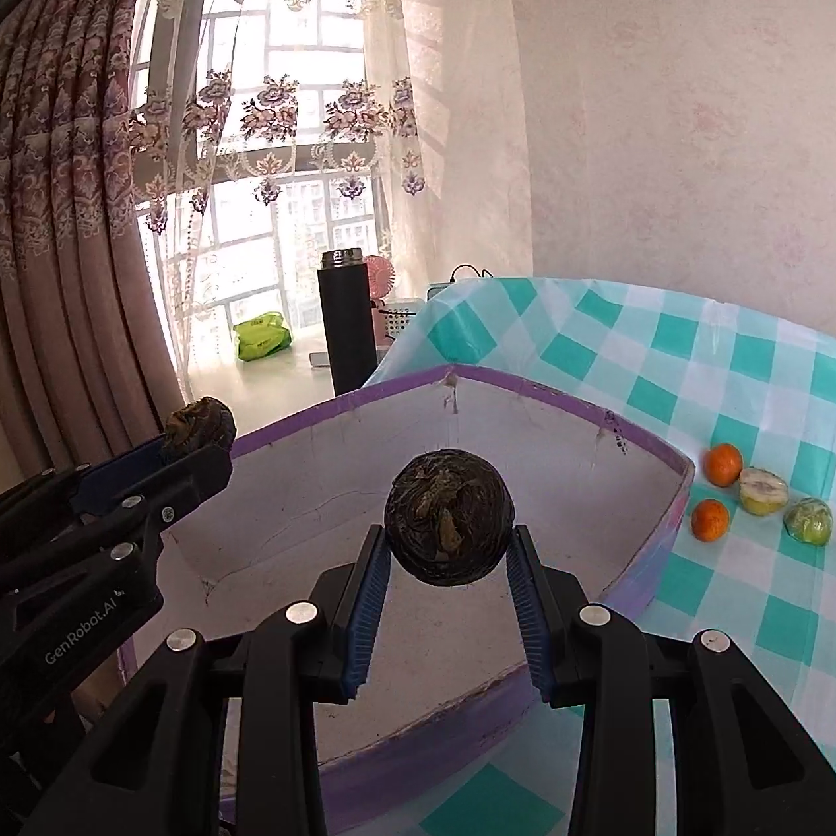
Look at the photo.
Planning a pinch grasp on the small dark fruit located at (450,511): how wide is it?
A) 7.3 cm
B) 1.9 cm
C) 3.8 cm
C

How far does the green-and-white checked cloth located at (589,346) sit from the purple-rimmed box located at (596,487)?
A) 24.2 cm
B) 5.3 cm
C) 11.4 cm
A

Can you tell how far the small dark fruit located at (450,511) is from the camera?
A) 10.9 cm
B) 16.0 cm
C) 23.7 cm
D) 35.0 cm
A

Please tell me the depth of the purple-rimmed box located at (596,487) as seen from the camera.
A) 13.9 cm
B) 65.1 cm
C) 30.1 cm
C

